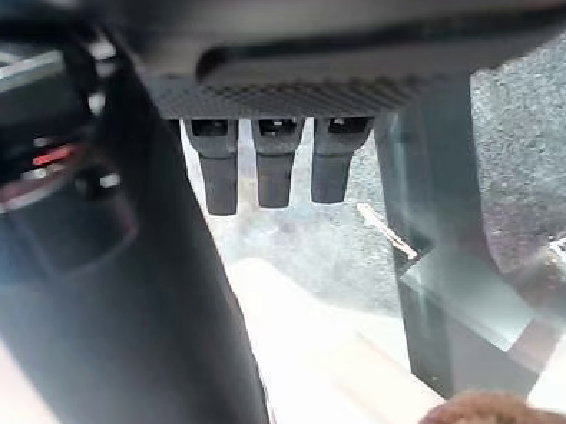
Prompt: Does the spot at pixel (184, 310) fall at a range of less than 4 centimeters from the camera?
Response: No.

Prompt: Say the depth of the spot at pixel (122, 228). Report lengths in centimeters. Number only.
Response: 5.8

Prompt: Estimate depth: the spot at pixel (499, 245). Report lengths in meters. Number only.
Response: 0.696

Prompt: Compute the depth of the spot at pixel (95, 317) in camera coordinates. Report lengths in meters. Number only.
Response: 0.059

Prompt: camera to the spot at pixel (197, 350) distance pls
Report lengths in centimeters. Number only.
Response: 7.0

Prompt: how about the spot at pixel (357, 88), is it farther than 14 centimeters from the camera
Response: No.

